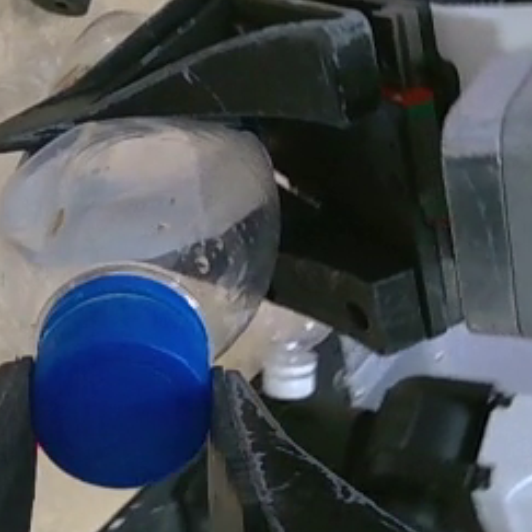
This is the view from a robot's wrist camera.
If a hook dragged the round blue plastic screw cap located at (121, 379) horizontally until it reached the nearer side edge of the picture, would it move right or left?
left

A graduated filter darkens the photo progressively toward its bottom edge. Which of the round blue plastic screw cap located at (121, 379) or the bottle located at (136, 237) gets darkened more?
the round blue plastic screw cap

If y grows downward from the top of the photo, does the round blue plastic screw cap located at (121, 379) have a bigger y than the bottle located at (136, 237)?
yes

